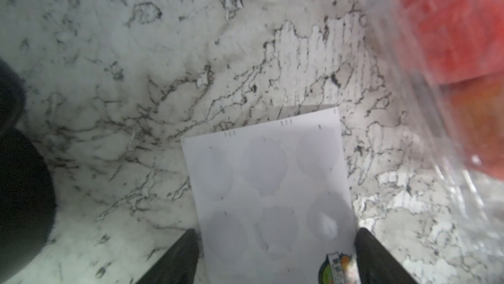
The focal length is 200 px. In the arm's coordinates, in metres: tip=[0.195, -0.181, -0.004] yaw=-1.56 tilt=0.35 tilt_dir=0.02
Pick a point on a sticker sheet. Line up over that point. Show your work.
Sticker sheet: pixel (268, 178)
Where the gripper would land: (272, 238)
Gap right in the picture: about -0.002 m
Gap up in the picture: about 0.031 m
Picture right, in the arm's axes = (cos(yaw), sin(yaw)) = (cos(-1.56), sin(-1.56)) = (0.011, -1.000)
Picture up, in the arm's axes = (-sin(yaw), cos(yaw)) = (1.000, 0.011)
Move = gap right * picture right + gap up * picture up = -0.002 * (0.011, -1.000) + 0.031 * (1.000, 0.011) = (0.031, 0.002) m
Target = tip + move = (0.195, -0.181) + (0.031, 0.002) = (0.226, -0.179) m
Length of the move = sqrt(0.031^2 + 0.002^2) = 0.031 m
Lined up before the move (within 0.02 m)? 0.031 >= 0.02, so no
